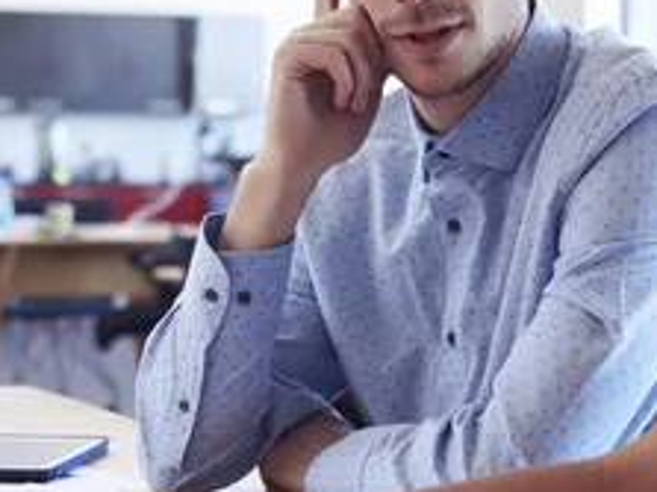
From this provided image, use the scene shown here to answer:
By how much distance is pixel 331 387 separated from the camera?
6.27 ft

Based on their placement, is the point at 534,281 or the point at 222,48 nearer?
the point at 534,281

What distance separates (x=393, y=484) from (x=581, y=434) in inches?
5.9

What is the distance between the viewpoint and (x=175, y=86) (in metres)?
11.9

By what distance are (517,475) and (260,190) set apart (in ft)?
1.92

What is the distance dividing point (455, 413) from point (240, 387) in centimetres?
22

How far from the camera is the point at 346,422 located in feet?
5.77

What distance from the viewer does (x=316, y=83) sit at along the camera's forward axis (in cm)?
180

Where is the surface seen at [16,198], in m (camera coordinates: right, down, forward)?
(-1.66, -0.25, 10.61)

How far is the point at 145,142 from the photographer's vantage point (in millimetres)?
12275

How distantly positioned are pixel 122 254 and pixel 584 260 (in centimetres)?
639

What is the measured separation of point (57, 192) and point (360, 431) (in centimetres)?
926

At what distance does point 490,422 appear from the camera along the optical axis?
1518 millimetres

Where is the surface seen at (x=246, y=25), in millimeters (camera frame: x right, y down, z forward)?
(-501, -1344, 12172)

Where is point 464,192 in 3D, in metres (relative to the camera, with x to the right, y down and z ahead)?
(0.12, -0.05, 1.78)

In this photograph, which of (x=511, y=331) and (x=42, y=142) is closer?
(x=511, y=331)

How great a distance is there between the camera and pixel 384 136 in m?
1.91

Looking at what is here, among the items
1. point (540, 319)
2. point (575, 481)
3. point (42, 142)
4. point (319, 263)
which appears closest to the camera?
point (575, 481)

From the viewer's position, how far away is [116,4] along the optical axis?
1195 centimetres

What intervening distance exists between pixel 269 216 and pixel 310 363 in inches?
7.6

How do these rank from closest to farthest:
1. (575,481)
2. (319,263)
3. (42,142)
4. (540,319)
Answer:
(575,481), (540,319), (319,263), (42,142)

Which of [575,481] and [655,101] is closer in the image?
[575,481]

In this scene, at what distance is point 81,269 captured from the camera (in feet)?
25.8
